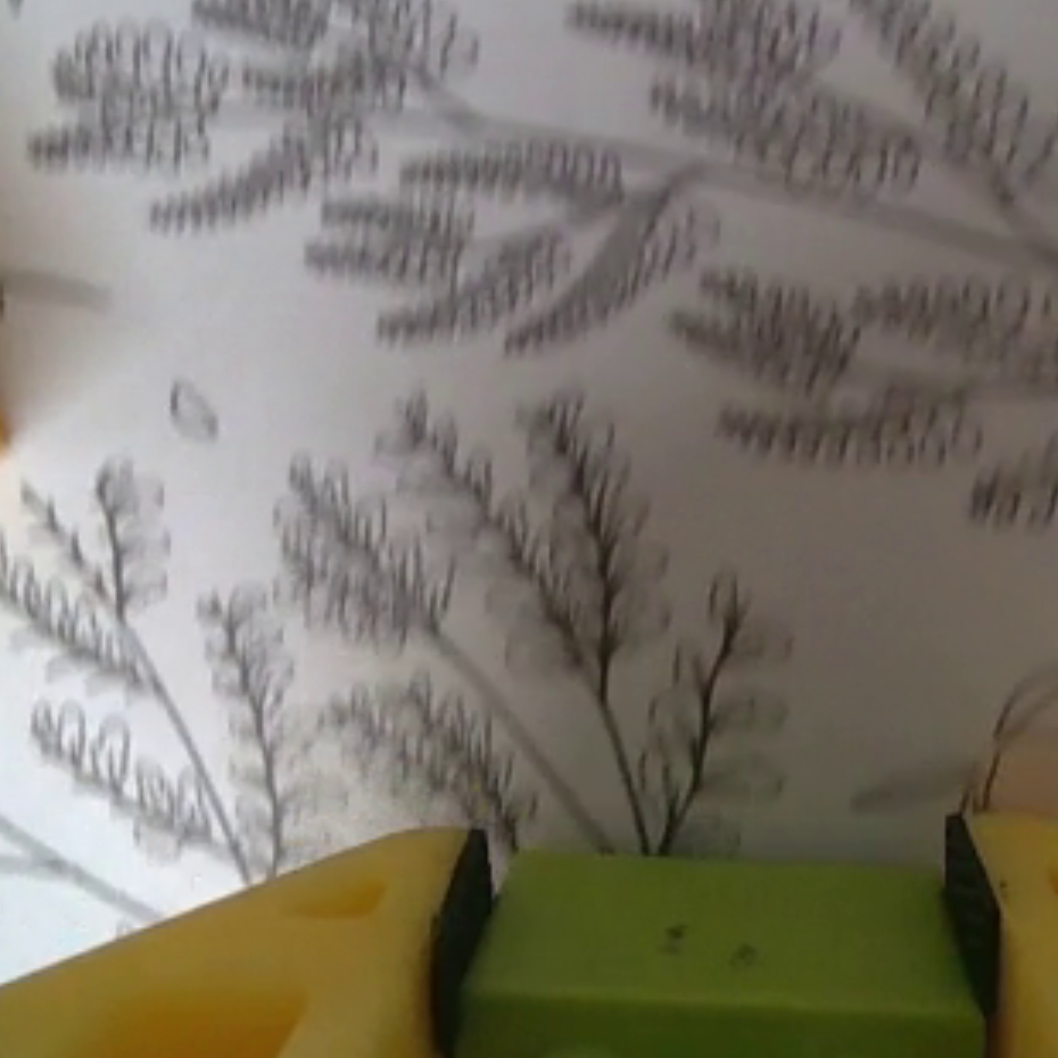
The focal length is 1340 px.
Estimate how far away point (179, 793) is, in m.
0.104
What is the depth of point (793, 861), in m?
0.099
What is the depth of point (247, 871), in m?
0.105
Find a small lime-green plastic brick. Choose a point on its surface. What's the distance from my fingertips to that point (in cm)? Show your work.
Where the fingertips would meet: at (712, 888), depth ≈ 9.3 cm
Small lime-green plastic brick: at (680, 1028), depth ≈ 7.7 cm
Forward = object depth − fingertip depth = 7.7 − 9.3 = -1.6 cm
Right of the fingertips ≈ -0.2 cm
Down from the fingertips ≈ 0.2 cm
Straight-line distance = √(forward² + right² + down²) = √((-1.6)² + (-0.2)² + 0.2²) = 1.6 cm
